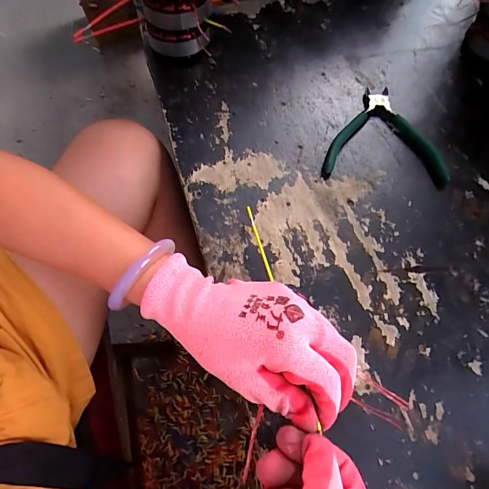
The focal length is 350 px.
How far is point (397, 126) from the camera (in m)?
0.410
